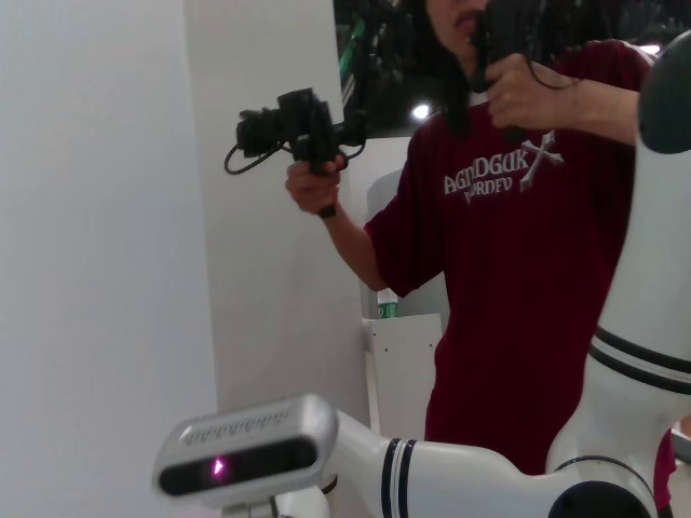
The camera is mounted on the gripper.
Estimate the real-world distance between the point at (116,75) and the point at (109,68).
Answer: 0.9 cm
Estimate the real-world distance between the point at (583,99) and the point at (59,95).
Options: 59.5 cm | 35.7 cm | 99.2 cm
Answer: 59.5 cm
Estimate the real-world distance between the point at (276,183) and the point at (410,210).
Options: 109.2 cm | 39.3 cm | 65.5 cm
Answer: 65.5 cm
Could you estimate how far the point at (502,362) is from the camera?
Options: 64.4 cm | 28.2 cm | 97.2 cm | 42.6 cm
Answer: 97.2 cm
